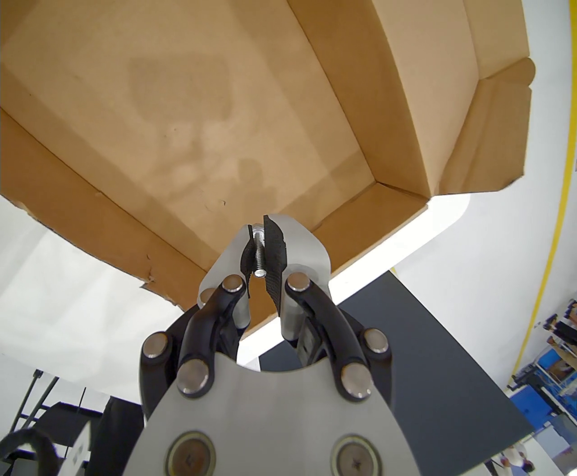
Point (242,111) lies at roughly 170 mm from the camera.
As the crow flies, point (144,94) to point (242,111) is 70 mm.
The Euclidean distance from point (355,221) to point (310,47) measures 148 mm.
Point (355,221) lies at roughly 209 mm from the camera.
